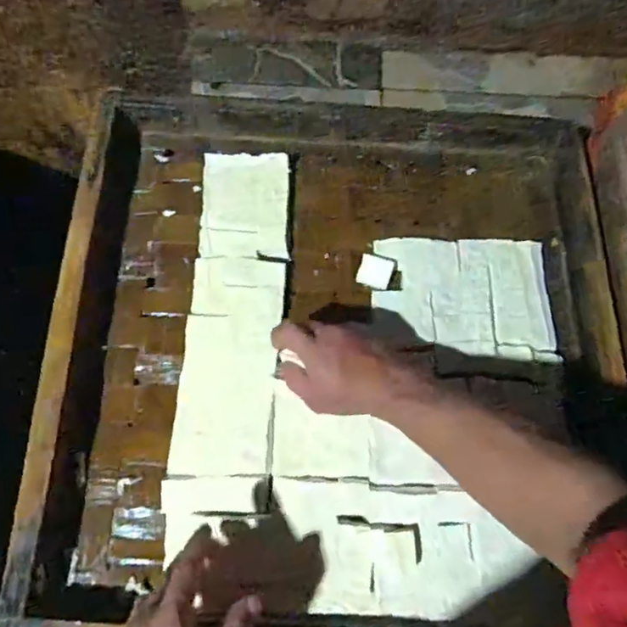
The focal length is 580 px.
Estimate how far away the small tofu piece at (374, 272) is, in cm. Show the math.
Edge pixels: (356, 272), (398, 272)
Real span ≈ 4.9 cm
Span in the image = 398 − 356 = 42 px
Depth = focal length × real span / span in the image = 580 × 4.9 / 42 = 67.7 cm
